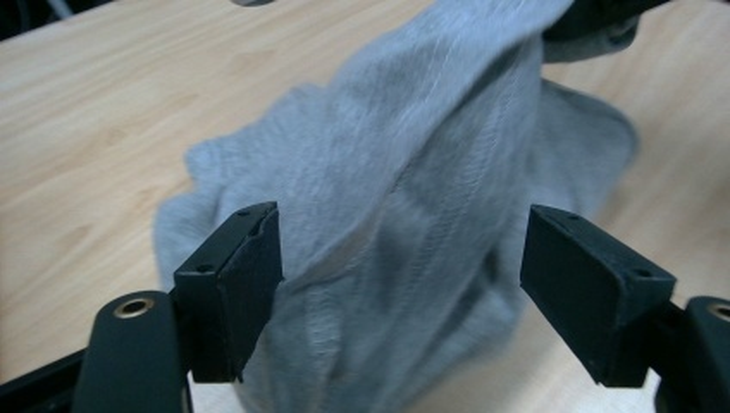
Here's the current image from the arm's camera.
How much distance separates the camera from the bunched cloth @ (x=414, y=214)? Reply in plain English.
Answer:
About 0.102 meters from the camera.
For this image, is the camera closer to the surface at (x=593, y=386) or not, when compared with the surface at (x=2, y=183)?
Answer:
yes
What depth would a depth sensor at the camera report for the surface at (x=267, y=147)? Reply in plain English.
Answer:
Depth: 0.188 meters.
Camera-to-surface at (x=632, y=233) range? Reply in plain English.
Answer:
Estimated at 0.184 meters.
